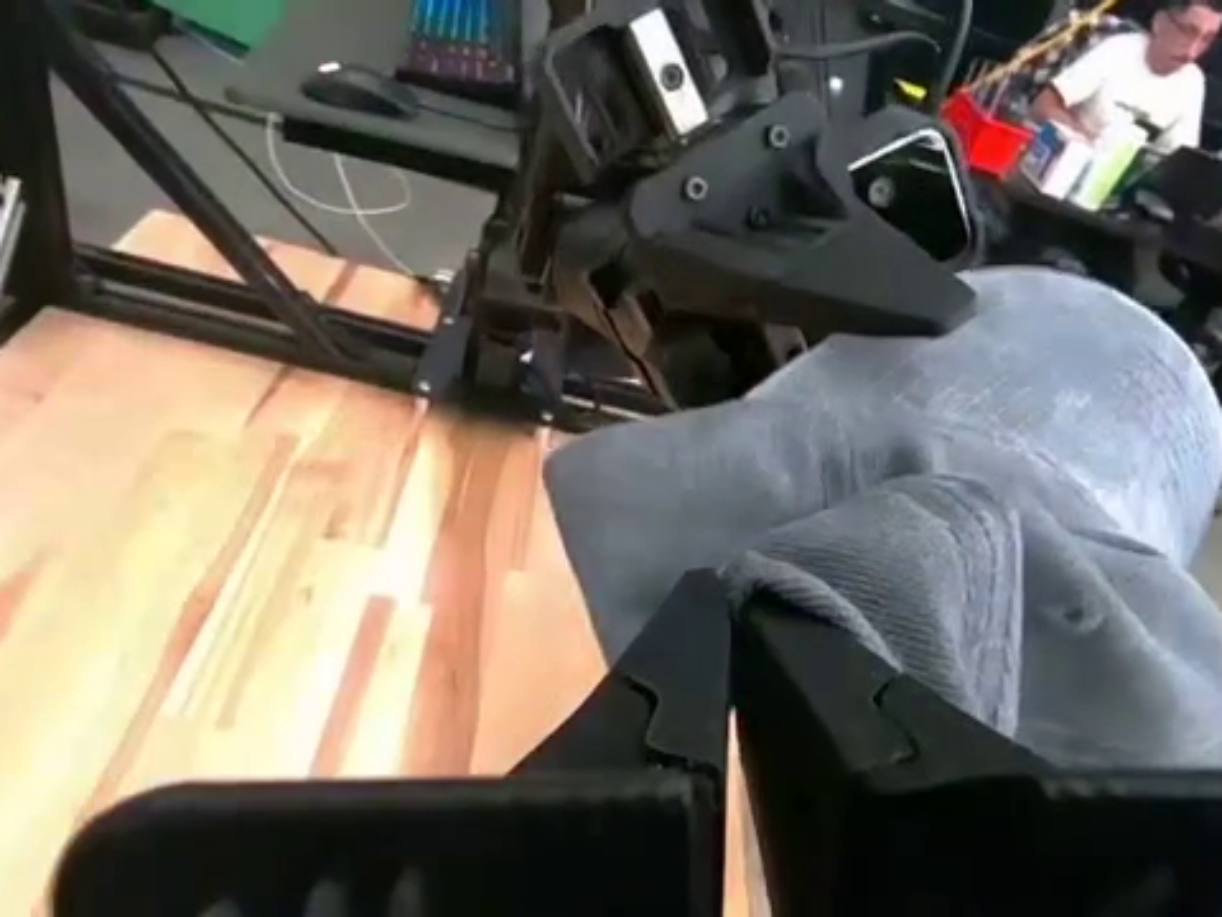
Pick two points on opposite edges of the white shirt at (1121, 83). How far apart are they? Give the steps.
True size: about 42.5 cm
Opposite edges: (1064, 71), (1201, 100)
Size in pixels = sqrt((1201 - 1064)^2 + (100 - 71)^2) = 140 px
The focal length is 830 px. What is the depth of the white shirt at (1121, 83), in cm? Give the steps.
Depth = focal length * true size / size in pixels = 830 * 42.5 / 140 = 252.0 cm
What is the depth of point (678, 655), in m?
0.077
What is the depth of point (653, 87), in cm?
18.8
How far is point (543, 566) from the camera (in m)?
0.624
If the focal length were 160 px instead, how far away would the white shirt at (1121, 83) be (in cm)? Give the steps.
Depth = focal length * true size / size in pixels = 160 * 42.5 / 140 = 48.6 cm
